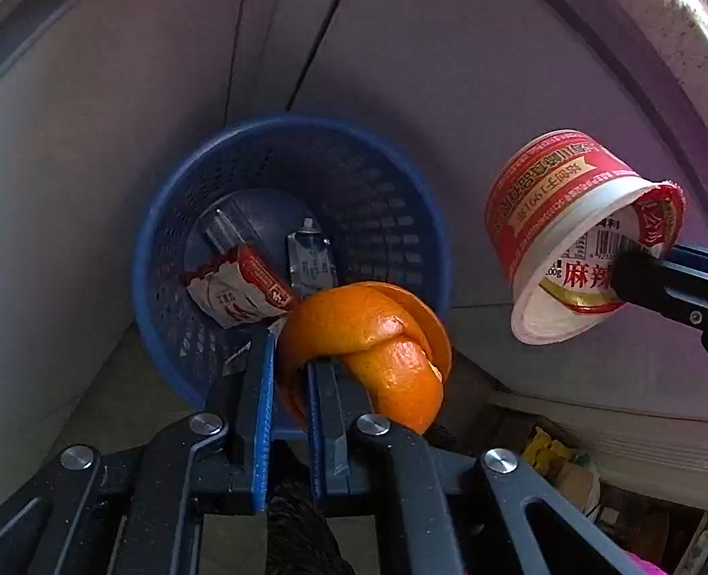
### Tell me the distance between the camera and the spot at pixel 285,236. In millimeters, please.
525 mm

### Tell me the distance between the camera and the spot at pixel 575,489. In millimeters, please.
696 mm

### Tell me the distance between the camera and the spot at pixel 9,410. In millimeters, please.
278 mm

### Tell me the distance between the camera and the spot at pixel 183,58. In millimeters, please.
204 mm

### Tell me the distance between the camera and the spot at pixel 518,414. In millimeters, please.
853 mm

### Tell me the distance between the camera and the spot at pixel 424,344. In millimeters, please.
115 mm

